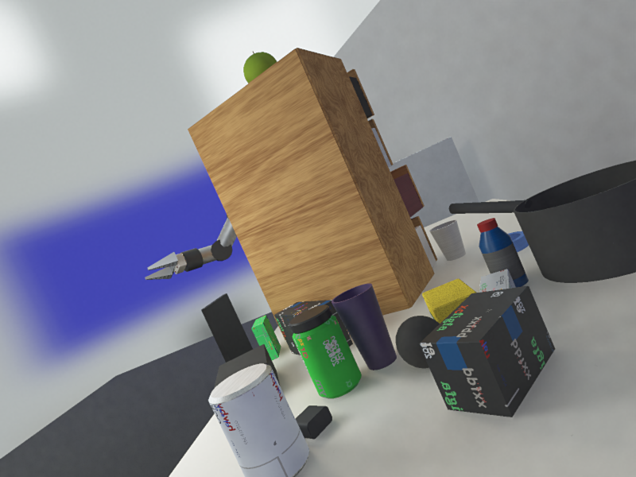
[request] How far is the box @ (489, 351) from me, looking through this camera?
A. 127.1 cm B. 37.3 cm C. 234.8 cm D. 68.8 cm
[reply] B
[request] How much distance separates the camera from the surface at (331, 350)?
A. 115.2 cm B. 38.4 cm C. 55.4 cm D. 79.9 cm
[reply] C
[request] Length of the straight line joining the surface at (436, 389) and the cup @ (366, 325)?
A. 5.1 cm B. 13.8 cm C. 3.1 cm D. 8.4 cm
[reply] B
